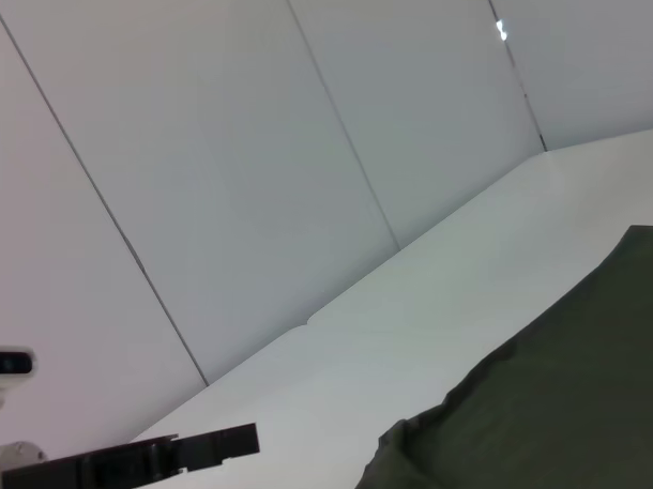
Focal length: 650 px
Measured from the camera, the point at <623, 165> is 0.932 m away.
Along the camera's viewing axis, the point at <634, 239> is 0.686 m out.
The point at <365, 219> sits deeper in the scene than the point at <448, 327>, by 0.349 m.
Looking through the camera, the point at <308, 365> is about 0.781 m away.
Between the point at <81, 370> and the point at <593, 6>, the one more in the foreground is the point at <81, 370>.
